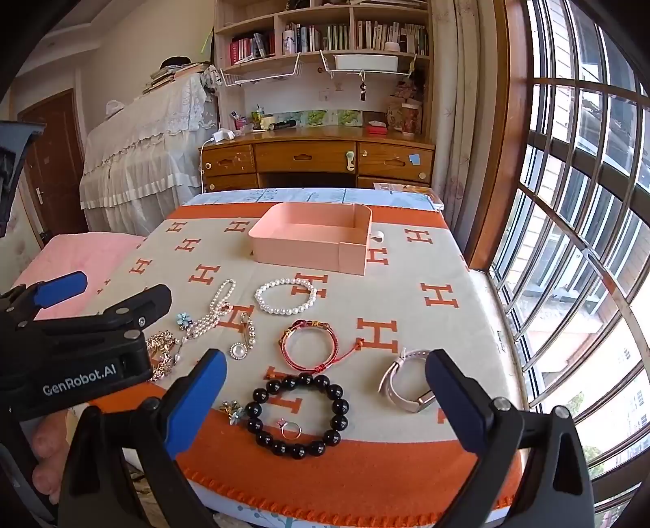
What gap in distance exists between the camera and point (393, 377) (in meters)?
0.22

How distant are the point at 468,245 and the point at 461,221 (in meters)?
0.14

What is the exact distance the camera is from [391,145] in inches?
36.04

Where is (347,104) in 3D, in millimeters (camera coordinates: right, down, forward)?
(135, -1081, 1252)

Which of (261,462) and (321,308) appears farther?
(321,308)

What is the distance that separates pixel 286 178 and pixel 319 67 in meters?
0.79

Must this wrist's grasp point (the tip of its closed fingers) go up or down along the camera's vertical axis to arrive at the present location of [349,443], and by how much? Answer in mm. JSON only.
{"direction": "down", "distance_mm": 102}

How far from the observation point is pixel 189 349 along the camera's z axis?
0.828 feet

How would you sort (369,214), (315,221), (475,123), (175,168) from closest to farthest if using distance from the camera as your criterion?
(369,214), (315,221), (475,123), (175,168)

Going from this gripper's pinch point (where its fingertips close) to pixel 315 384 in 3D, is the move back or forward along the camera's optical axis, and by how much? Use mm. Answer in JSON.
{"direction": "forward", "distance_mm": 85}

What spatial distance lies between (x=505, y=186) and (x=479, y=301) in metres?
0.65

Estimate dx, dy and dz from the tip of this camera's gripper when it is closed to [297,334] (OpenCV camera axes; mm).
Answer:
(-33, 24, 141)

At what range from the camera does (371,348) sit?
0.25 metres

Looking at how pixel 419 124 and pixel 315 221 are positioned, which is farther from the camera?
pixel 419 124

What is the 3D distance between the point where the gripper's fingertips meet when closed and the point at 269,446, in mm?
120

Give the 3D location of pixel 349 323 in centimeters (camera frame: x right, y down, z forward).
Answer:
(2.7, 5.0, 27.9)

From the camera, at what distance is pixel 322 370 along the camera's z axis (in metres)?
0.23

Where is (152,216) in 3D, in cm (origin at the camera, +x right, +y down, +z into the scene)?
(-112.6, -41.2, 128.6)

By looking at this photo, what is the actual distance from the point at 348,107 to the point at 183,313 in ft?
4.99

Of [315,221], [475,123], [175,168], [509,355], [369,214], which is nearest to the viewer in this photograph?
[369,214]

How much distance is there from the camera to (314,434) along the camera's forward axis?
7.25 inches

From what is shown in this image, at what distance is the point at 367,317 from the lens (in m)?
0.28

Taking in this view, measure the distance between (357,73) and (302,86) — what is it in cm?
48.2

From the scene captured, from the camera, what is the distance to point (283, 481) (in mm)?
150

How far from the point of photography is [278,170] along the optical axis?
1.10 meters

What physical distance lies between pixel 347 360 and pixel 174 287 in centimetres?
28.2

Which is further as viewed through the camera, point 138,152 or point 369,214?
point 138,152
